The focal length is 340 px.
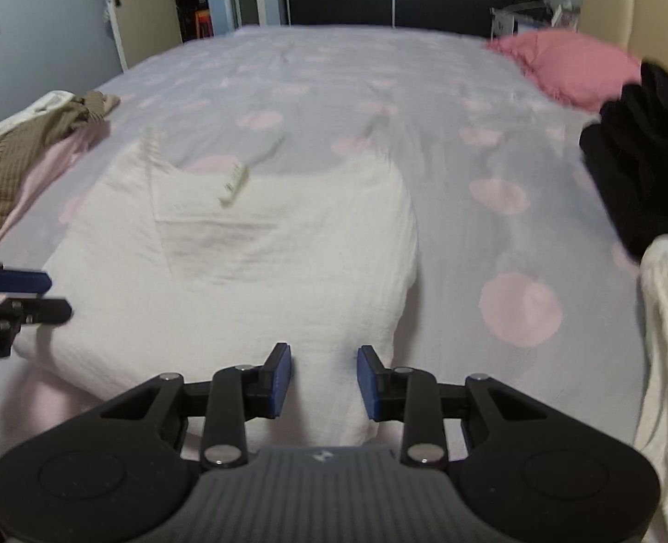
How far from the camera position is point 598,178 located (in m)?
0.334

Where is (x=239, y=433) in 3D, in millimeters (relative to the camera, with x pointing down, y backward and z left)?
(32, -62, 19)

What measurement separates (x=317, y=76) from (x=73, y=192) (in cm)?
49.9

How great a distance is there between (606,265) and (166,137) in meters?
0.588

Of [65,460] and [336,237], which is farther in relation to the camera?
[336,237]

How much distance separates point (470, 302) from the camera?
0.780ft

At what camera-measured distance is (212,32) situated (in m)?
2.885

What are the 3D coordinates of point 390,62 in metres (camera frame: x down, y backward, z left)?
(-0.490, -0.704, -0.135)

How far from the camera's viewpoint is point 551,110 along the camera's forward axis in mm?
526

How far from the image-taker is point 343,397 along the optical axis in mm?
138

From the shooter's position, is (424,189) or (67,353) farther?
(424,189)

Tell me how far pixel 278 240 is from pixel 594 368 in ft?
0.775

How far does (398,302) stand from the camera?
0.164m

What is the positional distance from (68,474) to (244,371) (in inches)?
2.26

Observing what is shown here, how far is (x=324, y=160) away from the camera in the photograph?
0.375 meters

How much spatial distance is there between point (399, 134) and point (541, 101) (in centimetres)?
40.4

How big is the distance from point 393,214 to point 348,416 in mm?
113

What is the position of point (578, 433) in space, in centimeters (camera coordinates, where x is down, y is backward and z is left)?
(3.4, -5.3, -5.1)

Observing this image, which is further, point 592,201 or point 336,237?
point 592,201

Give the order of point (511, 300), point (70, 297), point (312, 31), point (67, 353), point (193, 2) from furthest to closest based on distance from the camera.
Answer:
point (193, 2)
point (312, 31)
point (511, 300)
point (70, 297)
point (67, 353)

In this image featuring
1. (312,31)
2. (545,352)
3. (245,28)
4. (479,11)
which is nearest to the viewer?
(545,352)

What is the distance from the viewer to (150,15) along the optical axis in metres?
1.635

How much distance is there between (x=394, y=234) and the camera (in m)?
0.186
